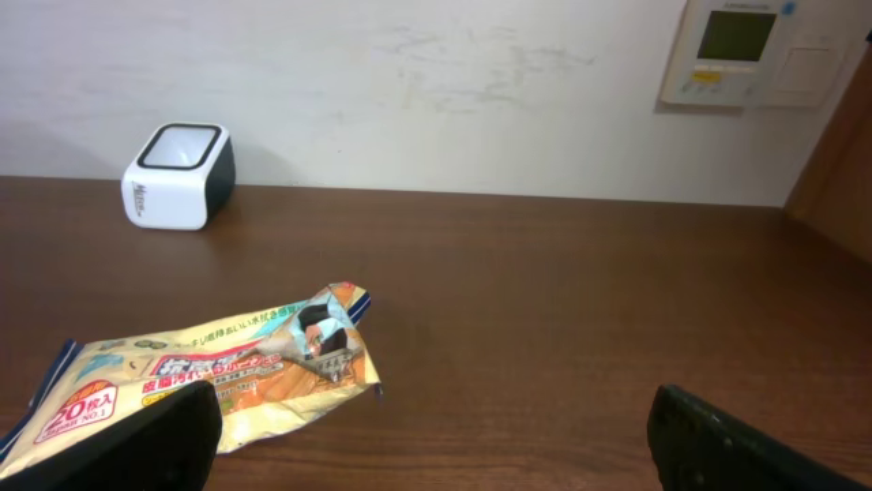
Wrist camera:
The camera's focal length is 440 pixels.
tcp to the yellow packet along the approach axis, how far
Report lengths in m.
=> About 0.139 metres
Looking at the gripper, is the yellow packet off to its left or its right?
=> Left
